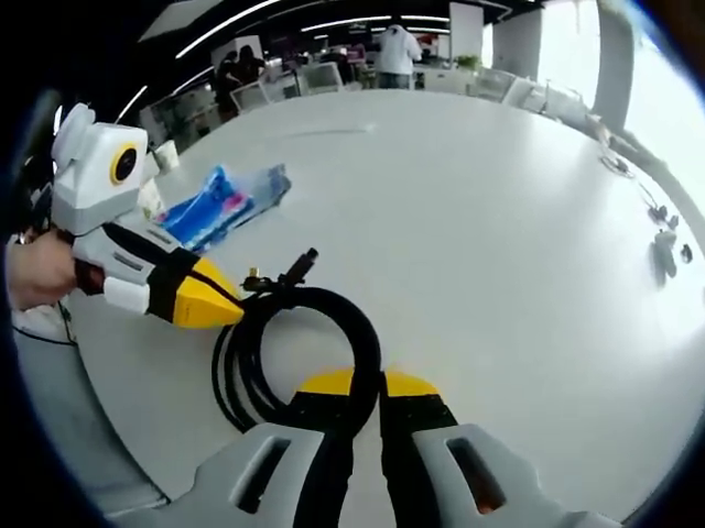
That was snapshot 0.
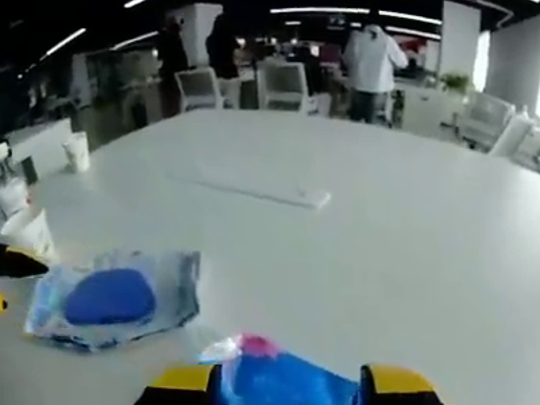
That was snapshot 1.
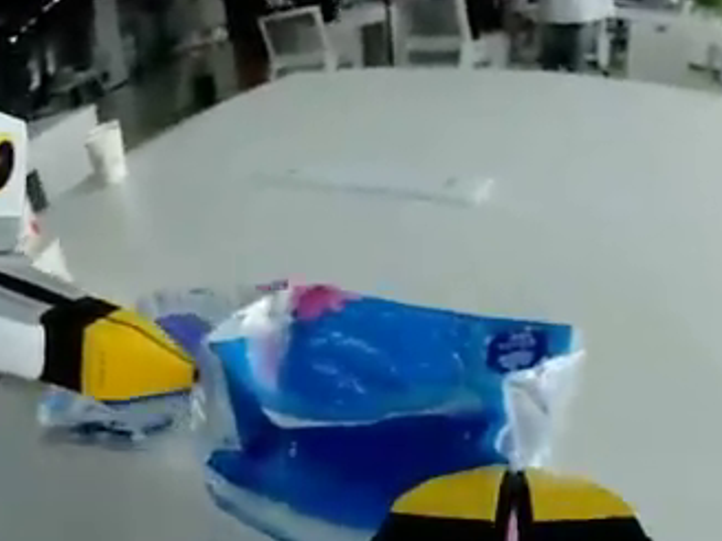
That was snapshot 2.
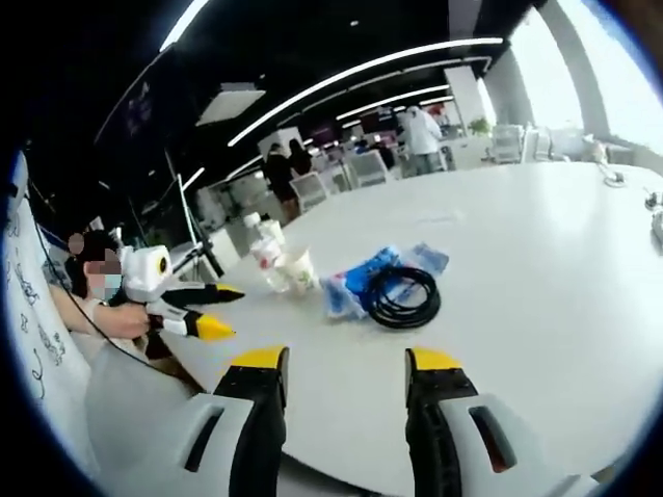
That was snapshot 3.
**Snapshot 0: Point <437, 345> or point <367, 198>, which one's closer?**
Point <437, 345>

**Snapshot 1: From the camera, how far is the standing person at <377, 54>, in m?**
2.180 m

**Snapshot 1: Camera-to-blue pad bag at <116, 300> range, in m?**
0.248 m

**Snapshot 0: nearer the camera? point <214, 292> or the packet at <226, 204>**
Point <214, 292>

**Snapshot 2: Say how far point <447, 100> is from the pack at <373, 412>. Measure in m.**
0.669 m

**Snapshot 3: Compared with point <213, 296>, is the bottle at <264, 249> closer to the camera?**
No

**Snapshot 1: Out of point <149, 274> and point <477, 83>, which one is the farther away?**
Point <477, 83>

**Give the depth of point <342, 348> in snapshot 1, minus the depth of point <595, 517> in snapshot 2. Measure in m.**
0.137 m

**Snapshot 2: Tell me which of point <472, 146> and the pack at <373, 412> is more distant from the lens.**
Point <472, 146>

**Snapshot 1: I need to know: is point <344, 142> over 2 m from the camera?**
No

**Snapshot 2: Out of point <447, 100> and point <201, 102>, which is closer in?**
Point <447, 100>

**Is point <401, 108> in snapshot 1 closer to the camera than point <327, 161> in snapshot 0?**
No

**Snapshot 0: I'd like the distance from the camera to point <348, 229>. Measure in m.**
0.212 m

